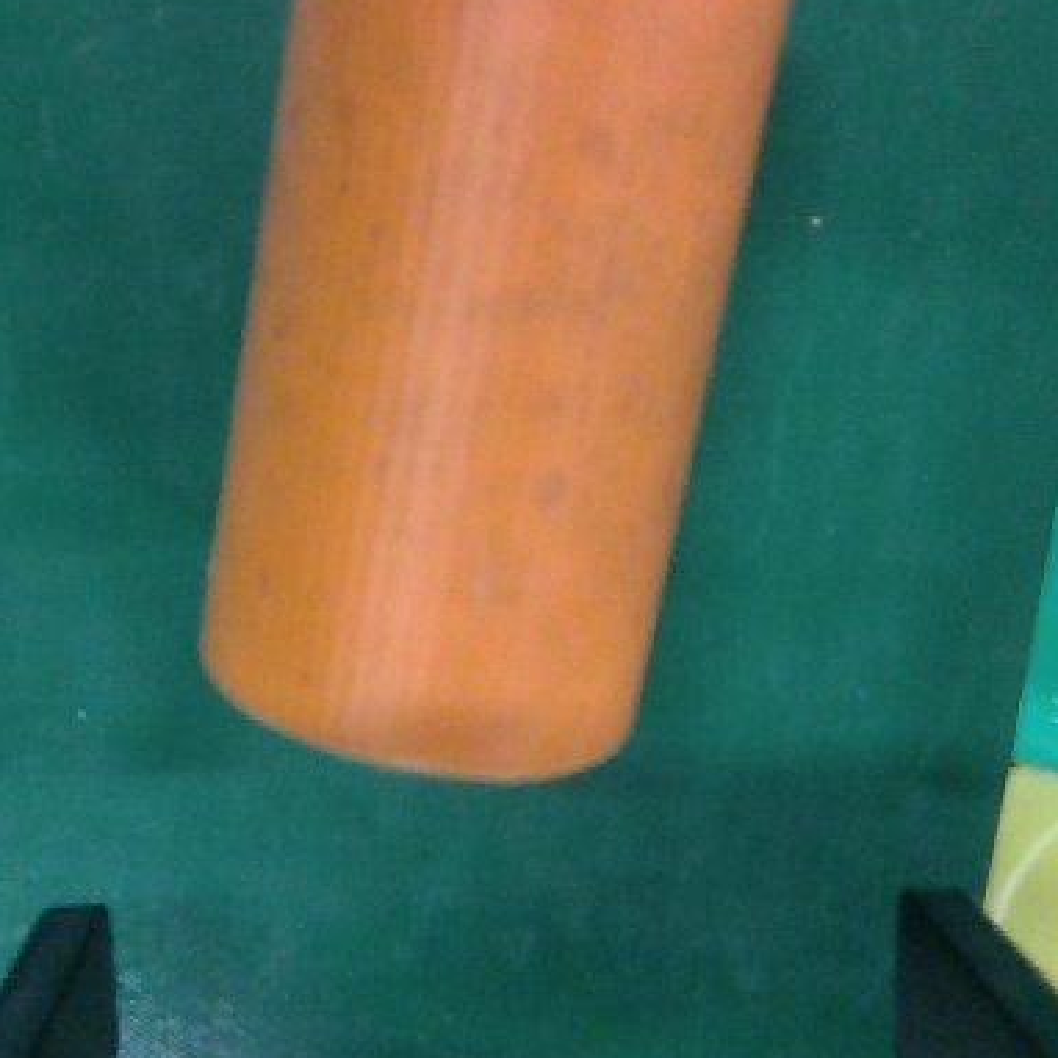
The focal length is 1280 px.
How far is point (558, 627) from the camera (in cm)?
12.4
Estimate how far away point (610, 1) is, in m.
0.110
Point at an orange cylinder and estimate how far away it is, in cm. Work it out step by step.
Location: (491, 325)
Endpoints: (257, 245), (714, 332)
Size in the image = sqrt((714 - 257)**2 + (332 - 245)**2) = 465 px
Real size ~ 4.6 cm
Depth = focal length * real size / size in the image = 1280 * 4.6 / 465 = 12.7 cm
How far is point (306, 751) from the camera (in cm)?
15.6
